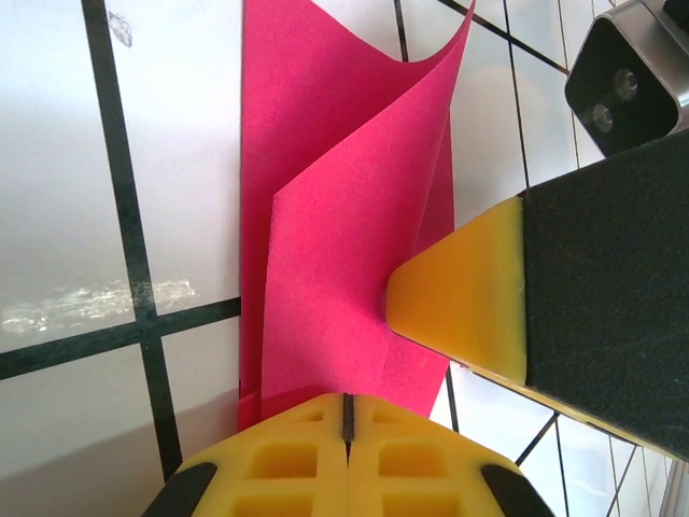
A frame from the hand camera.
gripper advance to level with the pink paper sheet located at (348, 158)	0.04 meters
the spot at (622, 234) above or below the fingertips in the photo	above
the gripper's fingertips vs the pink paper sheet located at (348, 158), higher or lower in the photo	lower
